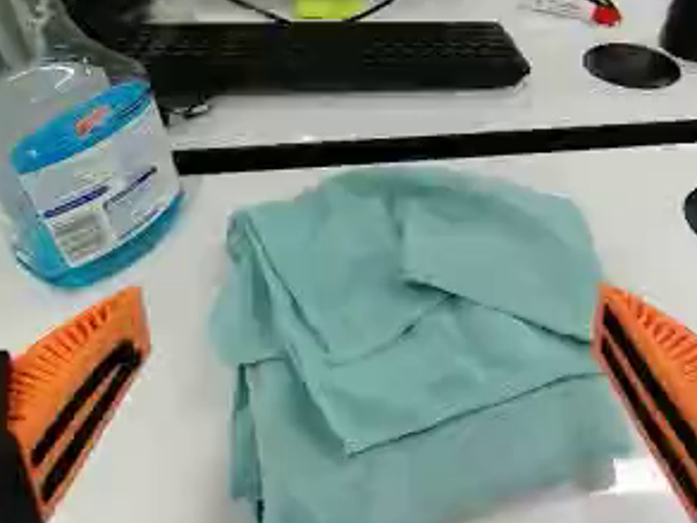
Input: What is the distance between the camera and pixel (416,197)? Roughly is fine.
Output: 38 centimeters
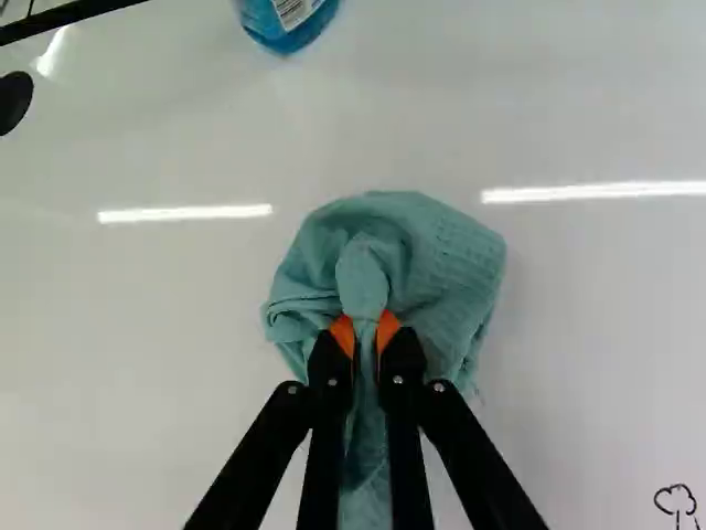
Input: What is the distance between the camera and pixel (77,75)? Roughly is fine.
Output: 28 centimeters
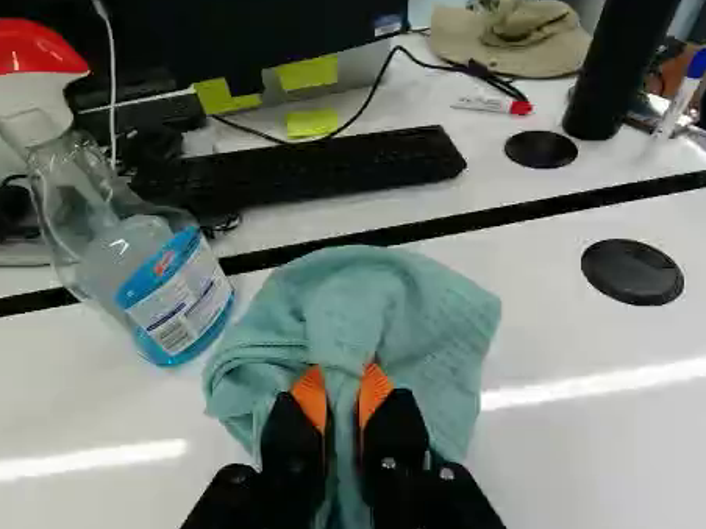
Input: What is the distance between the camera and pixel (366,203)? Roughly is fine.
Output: 49 centimeters
